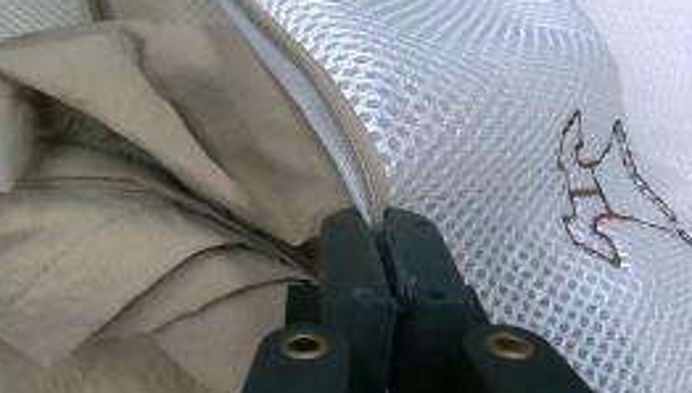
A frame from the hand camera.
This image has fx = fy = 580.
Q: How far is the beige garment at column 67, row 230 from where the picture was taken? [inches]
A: The camera sees the beige garment at column 67, row 230 at a depth of 5.1 inches.
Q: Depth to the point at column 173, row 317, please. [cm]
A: The camera is separated from the point at column 173, row 317 by 15.8 centimetres.
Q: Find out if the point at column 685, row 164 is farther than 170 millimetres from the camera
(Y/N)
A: Y
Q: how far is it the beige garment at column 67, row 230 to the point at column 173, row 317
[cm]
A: Straight-line distance, the beige garment at column 67, row 230 to the point at column 173, row 317: 4.1 centimetres.
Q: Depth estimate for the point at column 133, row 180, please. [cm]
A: From the lens, the point at column 133, row 180 is about 14.9 centimetres away.
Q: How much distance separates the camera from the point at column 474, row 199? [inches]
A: The point at column 474, row 199 has a depth from the camera of 6.4 inches.
